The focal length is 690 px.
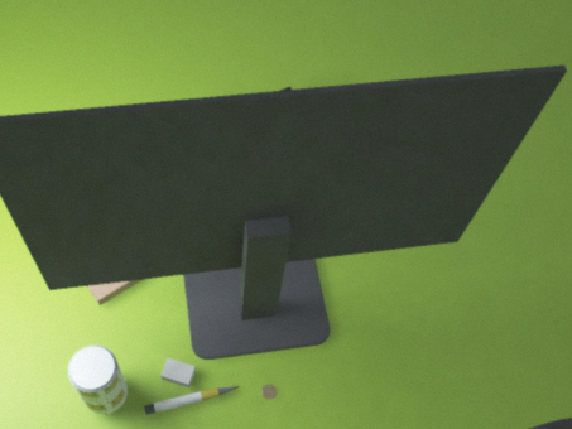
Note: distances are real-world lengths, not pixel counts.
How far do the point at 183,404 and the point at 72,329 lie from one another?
8.46 inches

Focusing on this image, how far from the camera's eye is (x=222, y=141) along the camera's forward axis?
713mm

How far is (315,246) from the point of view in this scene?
0.959m

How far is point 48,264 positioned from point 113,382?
182mm

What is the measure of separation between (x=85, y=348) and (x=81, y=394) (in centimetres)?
6.2

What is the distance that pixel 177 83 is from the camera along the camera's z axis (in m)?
1.326

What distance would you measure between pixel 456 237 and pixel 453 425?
0.930 feet

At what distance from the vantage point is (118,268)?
91.1cm

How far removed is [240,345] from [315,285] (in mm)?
159

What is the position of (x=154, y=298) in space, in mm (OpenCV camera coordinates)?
(-211, 135, 1095)

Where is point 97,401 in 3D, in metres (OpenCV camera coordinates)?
(-0.260, 0.259, 0.932)

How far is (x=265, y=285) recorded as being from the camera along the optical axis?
3.212 feet

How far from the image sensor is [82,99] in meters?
1.288

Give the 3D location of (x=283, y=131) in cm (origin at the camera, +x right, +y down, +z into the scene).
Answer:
(-0.3, -8.5, 71.7)

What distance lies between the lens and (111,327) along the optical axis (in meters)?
1.063

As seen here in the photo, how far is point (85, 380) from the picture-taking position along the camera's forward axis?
2.938 ft

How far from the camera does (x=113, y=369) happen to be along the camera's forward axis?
907mm
